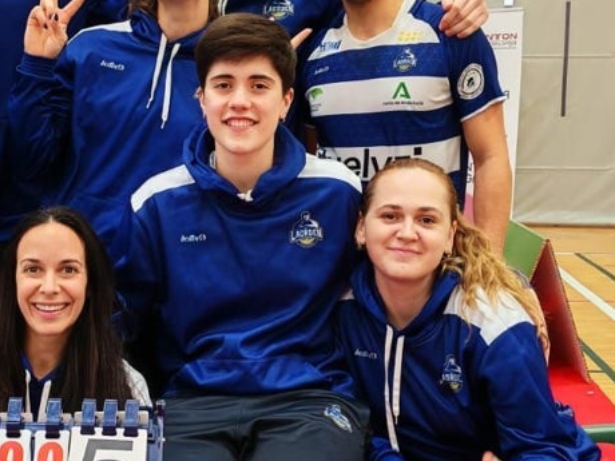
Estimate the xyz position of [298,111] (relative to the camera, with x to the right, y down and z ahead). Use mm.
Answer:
(-33, -375, 3168)

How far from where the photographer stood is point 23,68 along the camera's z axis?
283cm

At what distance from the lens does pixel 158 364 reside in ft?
8.77

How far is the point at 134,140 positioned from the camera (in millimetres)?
2809

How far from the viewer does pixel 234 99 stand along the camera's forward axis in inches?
96.7

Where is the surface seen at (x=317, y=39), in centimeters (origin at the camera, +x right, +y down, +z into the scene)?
(3, -60, 317)

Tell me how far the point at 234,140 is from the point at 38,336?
27.2 inches

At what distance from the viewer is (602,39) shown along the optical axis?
36.8 feet

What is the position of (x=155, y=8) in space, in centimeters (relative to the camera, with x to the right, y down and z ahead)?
(-45, -65, 290)

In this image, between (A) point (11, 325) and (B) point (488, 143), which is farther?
(B) point (488, 143)

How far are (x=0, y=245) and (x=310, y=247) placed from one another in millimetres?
1094

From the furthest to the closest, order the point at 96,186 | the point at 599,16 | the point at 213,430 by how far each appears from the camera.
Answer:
the point at 599,16 → the point at 96,186 → the point at 213,430

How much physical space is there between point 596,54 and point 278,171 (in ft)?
31.0

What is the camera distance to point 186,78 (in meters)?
2.79

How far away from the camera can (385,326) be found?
100 inches

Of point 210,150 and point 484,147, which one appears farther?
point 484,147

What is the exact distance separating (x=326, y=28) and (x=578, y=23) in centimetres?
861

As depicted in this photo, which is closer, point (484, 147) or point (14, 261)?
point (14, 261)

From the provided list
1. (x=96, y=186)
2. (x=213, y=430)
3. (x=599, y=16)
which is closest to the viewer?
(x=213, y=430)

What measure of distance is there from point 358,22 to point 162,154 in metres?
0.78

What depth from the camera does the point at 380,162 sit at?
313 cm

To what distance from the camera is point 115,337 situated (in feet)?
8.09

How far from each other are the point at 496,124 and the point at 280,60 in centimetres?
98
